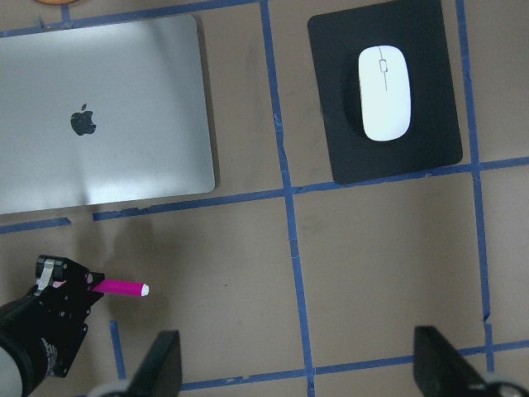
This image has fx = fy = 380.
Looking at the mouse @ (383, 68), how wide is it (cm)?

5.8 centimeters.

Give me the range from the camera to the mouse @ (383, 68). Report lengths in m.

0.452 meters.

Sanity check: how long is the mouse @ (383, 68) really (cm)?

11.2 centimeters.

